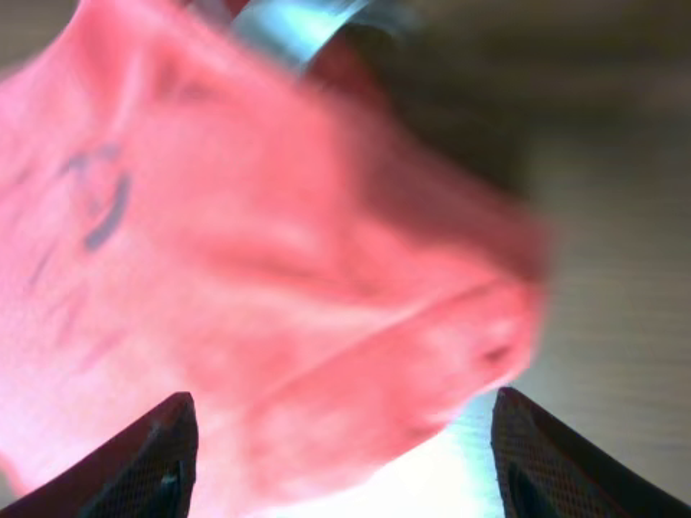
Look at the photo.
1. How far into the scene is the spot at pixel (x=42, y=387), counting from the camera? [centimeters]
It's 23.2 centimeters away.
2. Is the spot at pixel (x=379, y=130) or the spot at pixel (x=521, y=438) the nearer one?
The spot at pixel (x=521, y=438), it seems.
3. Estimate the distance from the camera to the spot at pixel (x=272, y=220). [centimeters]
The camera is 19.2 centimeters from the spot at pixel (x=272, y=220).
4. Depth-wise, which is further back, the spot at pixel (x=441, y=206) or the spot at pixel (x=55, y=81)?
Farther: the spot at pixel (x=55, y=81)
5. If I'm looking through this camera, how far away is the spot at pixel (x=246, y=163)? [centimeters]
The camera is 19.2 centimeters from the spot at pixel (x=246, y=163).
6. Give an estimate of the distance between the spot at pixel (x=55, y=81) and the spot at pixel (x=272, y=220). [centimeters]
Roughly 12.1 centimeters.
